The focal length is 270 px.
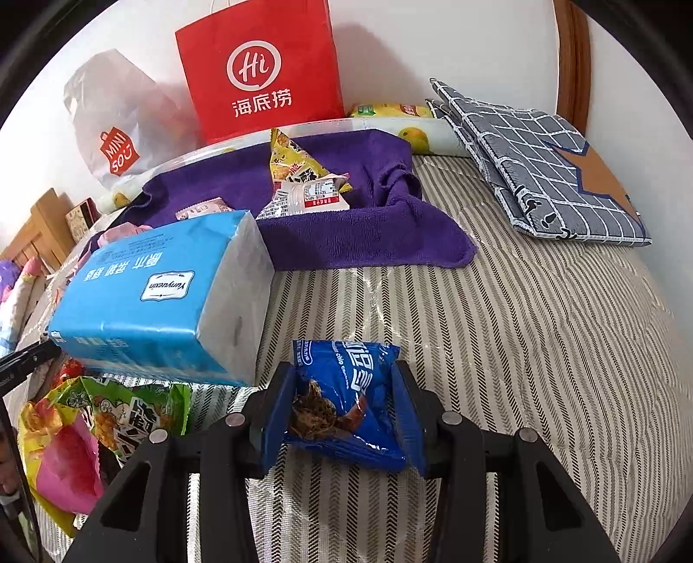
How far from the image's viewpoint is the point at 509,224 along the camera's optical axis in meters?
0.20

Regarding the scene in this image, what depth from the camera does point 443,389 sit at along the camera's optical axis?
118 millimetres

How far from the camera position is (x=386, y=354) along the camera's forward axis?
0.388 ft

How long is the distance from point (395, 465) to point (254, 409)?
0.06m

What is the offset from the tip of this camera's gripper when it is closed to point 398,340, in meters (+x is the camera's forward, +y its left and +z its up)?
(0.010, -0.029, 0.016)

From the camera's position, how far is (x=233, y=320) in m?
0.11

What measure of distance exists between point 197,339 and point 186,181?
13.23 inches

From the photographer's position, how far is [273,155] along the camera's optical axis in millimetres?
213

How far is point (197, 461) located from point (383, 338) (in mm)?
107

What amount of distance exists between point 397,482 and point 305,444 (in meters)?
0.04

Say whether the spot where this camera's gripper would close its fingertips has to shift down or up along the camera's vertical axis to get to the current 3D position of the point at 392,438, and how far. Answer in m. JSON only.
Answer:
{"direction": "down", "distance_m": 0.020}

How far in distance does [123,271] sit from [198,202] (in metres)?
0.21

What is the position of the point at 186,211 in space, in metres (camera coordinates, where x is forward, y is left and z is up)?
(0.234, 0.162, 0.094)

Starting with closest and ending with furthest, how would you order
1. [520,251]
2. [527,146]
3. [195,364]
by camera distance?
[195,364] < [520,251] < [527,146]

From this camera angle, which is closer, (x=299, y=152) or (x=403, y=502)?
(x=403, y=502)

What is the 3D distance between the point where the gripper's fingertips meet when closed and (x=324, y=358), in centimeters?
2.2

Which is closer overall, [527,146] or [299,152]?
[299,152]

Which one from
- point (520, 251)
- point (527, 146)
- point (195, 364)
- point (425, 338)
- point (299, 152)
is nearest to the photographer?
point (195, 364)

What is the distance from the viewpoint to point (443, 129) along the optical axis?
279mm

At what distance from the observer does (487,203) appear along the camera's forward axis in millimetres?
223

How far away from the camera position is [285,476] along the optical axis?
96 millimetres

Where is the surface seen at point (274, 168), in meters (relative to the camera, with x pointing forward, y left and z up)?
(0.217, 0.062, 0.121)

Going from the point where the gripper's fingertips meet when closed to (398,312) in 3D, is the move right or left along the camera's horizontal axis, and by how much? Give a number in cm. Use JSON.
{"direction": "right", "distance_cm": 3.1}

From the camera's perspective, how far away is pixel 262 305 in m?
0.15

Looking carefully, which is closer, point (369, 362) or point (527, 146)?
point (369, 362)

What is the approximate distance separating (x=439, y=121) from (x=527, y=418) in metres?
0.36

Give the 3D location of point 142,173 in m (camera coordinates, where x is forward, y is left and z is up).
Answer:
(0.322, 0.342, 0.218)
